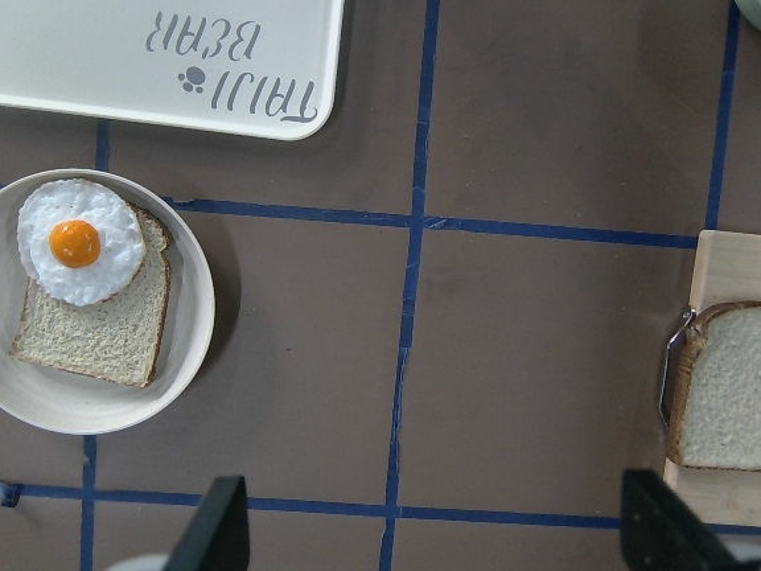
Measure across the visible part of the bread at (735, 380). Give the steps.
Physical size ≈ 13.2 cm
Opposite edges: (735, 303), (735, 468)
Size in the image = 468 − 303 = 165 px
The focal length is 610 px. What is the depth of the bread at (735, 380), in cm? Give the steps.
Depth = focal length × physical size / size in the image = 610 × 13.2 / 165 = 48.8 cm
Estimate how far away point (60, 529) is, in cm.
49.6
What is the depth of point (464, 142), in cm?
48.0
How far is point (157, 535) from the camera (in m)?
0.499
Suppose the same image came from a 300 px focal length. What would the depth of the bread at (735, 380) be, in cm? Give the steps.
Depth = focal length × physical size / size in the image = 300 × 13.2 / 165 = 24.0 cm
